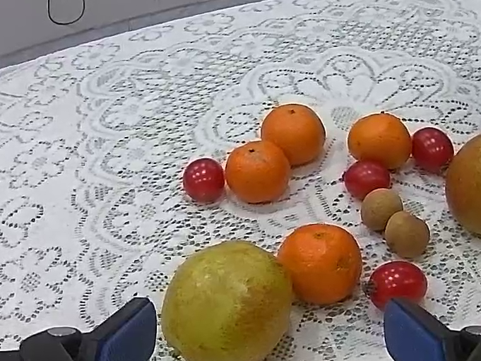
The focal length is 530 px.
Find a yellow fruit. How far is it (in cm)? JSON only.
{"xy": [224, 314], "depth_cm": 24.1}
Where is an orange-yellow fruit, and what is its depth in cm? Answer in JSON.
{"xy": [319, 256], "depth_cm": 28.3}
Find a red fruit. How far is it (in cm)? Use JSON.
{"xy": [433, 148], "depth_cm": 36.2}
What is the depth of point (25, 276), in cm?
34.1
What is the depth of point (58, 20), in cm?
167.6
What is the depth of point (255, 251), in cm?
26.5
